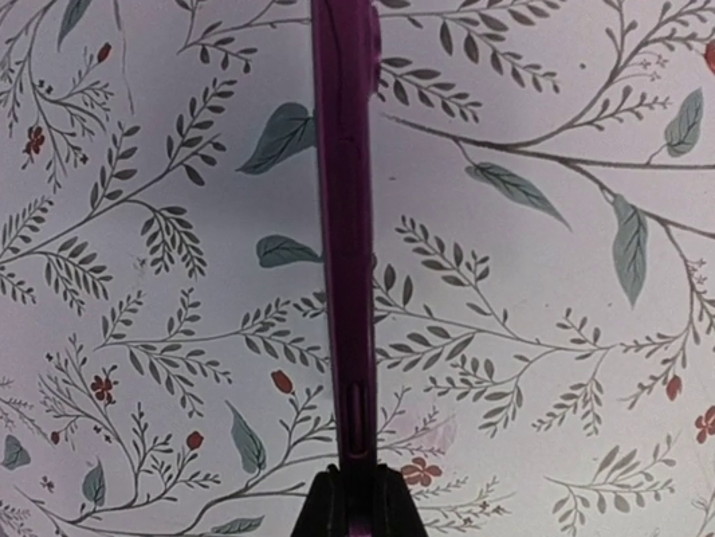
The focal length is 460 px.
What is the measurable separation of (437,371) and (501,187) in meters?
0.067

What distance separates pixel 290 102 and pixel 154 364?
11.4cm

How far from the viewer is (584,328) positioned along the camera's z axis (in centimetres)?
15.0

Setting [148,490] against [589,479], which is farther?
[148,490]

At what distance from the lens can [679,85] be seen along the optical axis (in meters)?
0.132

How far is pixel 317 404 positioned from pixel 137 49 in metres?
0.155

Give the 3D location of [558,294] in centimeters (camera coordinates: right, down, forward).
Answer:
(7.0, 0.9, 14.9)

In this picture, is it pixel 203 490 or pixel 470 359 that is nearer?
pixel 470 359

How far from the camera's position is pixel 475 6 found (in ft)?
0.450

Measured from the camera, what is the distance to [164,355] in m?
0.169

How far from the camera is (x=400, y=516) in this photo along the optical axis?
73mm

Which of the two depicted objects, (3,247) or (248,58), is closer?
(248,58)

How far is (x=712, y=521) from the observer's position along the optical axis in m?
0.155

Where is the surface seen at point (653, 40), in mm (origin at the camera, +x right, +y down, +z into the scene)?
(110, -84, 130)

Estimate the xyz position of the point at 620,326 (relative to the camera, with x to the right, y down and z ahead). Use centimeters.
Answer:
(9.6, 2.2, 14.8)

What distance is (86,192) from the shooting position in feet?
0.533

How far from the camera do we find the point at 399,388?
160 millimetres

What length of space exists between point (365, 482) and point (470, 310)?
0.272 feet

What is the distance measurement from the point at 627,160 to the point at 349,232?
125 millimetres

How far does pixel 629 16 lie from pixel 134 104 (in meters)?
0.191

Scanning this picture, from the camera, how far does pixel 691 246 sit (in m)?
0.140
